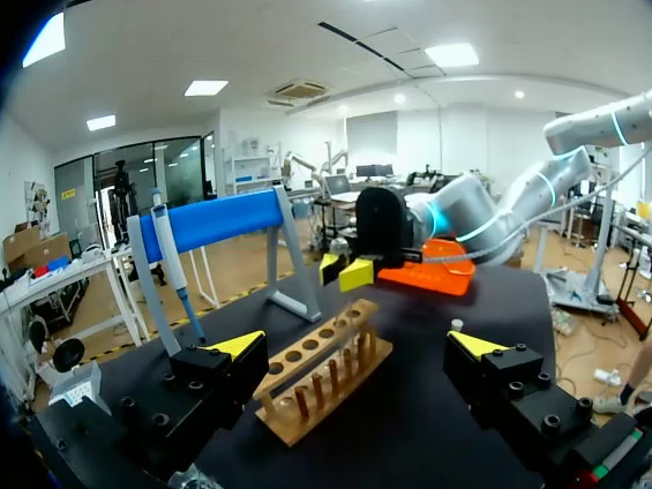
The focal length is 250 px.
**Question:** What's the range from the camera to the point at (458,296)?
A: 1.0 meters
B: 3.4 meters
C: 1.8 meters
D: 0.5 meters
**Answer:** D

**Question:** What is the depth value of the point at (334,126)?
A: 12.8 meters
B: 6.1 meters
C: 8.9 meters
D: 4.2 meters
**Answer:** B

**Question:** What's the depth to the point at (485,113)?
A: 3.7 meters
B: 7.6 meters
C: 1.8 meters
D: 15.6 meters
**Answer:** A

**Question:** Estimate how far from the lens the point at (284,444) is.
A: 0.4 meters
B: 0.2 meters
**Answer:** B

**Question:** Which of the point at (282,300) and the point at (443,165) is at the greater distance from the camera?
A: the point at (443,165)
B: the point at (282,300)
**Answer:** A

**Question:** distance camera the point at (448,59)
A: 1.2 meters
B: 0.7 meters
C: 2.2 meters
D: 0.4 meters
**Answer:** C

**Question:** Distance, the point at (284,444) to the point at (448,59)?
A: 3.7 meters
B: 1.0 meters
C: 1.9 meters
**Answer:** A

**Question:** So how far is the point at (485,113) from the point at (334,126)?
A: 1.9 meters
B: 0.9 meters
C: 3.9 meters
D: 0.4 meters
**Answer:** C

